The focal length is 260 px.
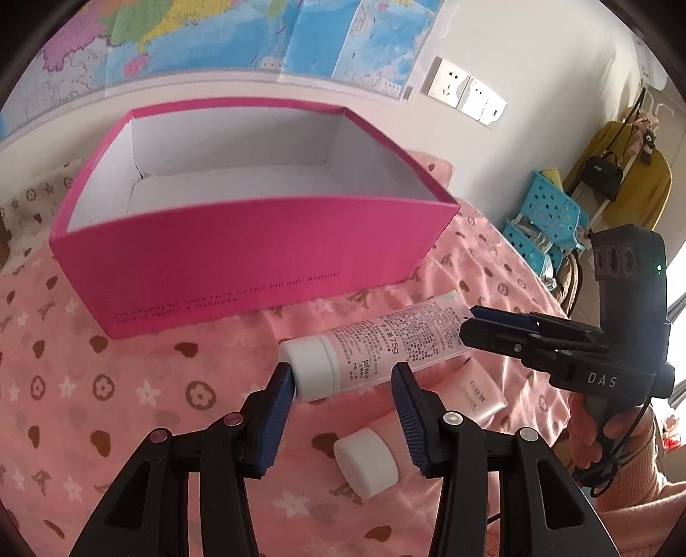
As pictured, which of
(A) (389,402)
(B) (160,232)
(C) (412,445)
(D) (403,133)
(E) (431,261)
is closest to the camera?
(C) (412,445)

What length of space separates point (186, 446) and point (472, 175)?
72.7 centimetres

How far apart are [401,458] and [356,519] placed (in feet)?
0.17

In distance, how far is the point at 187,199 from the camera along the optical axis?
0.25 m

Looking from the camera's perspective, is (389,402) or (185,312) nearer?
(185,312)

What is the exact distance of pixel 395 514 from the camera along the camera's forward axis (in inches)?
5.15

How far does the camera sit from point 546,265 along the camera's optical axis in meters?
0.73

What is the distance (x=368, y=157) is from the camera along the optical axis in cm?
28.5

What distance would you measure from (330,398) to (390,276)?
13.3 cm

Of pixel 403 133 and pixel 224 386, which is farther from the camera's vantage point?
pixel 403 133

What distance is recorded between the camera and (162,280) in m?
0.13

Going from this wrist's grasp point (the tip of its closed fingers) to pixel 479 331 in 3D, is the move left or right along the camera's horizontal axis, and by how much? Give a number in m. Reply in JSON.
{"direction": "right", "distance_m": 0.082}

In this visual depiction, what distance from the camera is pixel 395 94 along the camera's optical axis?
0.33 m

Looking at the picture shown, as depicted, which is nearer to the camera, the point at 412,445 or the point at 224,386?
the point at 412,445

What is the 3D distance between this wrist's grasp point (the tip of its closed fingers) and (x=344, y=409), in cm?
6.0

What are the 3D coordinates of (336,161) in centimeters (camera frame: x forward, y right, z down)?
(34.4, -1.2, -20.3)

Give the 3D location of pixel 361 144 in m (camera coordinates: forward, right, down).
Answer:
(0.291, 0.021, -0.198)

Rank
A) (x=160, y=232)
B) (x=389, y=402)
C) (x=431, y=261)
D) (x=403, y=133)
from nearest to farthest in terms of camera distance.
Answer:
(x=160, y=232) → (x=389, y=402) → (x=431, y=261) → (x=403, y=133)

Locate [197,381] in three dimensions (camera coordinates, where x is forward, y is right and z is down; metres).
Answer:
(0.153, -0.099, 0.054)

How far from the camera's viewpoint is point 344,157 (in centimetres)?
32.6

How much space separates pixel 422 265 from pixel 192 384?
260mm

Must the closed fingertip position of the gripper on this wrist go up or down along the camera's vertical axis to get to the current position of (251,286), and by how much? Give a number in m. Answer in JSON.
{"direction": "up", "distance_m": 0.045}

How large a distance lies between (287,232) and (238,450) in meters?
0.12

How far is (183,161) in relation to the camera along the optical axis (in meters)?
0.26

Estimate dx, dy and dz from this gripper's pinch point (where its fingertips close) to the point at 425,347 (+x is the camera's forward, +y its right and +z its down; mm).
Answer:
(15, 47, -8)

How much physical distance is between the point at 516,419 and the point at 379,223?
0.739ft

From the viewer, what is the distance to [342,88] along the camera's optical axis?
298 millimetres
